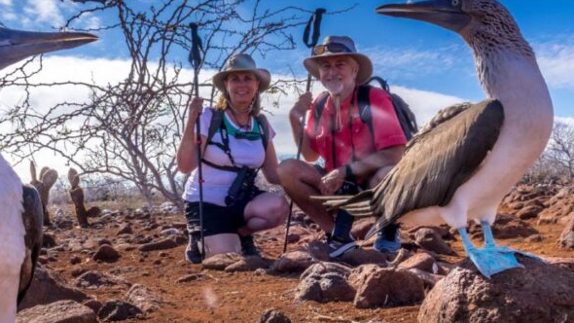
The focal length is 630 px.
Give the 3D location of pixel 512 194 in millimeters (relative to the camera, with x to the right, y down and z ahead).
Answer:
(4527, 679, 13165)

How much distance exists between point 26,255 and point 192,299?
187 centimetres

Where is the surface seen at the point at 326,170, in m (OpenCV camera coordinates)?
(0.39, 0.10, 6.36)

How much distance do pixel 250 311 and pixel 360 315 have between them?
73 cm

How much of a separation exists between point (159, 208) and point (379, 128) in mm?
9455

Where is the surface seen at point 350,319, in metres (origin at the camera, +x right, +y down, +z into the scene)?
(0.35, 0.86, 3.43)

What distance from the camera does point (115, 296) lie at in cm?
472

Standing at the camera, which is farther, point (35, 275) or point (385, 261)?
point (385, 261)

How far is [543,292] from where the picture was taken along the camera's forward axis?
269 cm

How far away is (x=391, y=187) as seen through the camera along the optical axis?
379cm

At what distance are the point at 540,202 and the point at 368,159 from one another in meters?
6.15

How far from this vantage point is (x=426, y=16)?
135 inches

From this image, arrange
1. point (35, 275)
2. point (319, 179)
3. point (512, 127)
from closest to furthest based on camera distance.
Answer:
point (512, 127), point (35, 275), point (319, 179)

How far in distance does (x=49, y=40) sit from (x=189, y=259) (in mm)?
3780

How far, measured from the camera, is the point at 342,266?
4.53 m

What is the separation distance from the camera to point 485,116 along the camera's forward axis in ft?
10.1

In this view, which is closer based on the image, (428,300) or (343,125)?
(428,300)

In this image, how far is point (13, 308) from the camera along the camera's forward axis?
2.60 meters

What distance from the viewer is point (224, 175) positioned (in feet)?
21.1

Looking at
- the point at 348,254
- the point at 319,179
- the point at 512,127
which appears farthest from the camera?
the point at 319,179

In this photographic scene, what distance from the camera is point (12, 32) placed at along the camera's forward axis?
114 inches

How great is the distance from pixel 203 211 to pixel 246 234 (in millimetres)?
553

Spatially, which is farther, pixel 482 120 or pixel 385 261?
pixel 385 261
